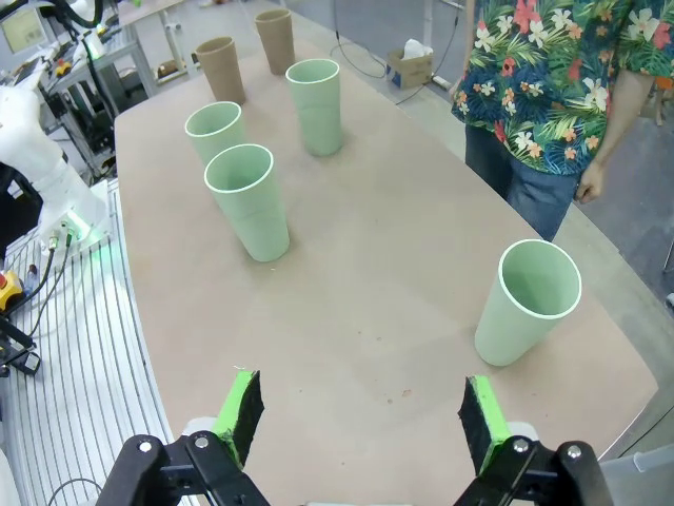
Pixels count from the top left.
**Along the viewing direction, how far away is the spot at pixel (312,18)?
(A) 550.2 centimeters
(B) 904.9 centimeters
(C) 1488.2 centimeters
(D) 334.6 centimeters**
(D) 334.6 centimeters

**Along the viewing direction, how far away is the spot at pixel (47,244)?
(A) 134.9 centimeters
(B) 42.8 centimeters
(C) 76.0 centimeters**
(C) 76.0 centimeters

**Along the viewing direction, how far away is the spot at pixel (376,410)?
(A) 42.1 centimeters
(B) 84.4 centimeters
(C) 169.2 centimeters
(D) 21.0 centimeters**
(A) 42.1 centimeters

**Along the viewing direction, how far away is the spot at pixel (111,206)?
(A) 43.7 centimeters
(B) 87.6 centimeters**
(B) 87.6 centimeters

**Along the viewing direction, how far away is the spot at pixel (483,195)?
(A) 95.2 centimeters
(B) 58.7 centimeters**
(B) 58.7 centimeters

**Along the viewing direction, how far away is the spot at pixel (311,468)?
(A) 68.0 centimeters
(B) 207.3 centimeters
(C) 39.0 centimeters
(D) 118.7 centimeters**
(C) 39.0 centimeters

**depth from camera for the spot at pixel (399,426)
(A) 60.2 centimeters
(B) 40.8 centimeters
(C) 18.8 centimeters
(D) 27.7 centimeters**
(B) 40.8 centimeters

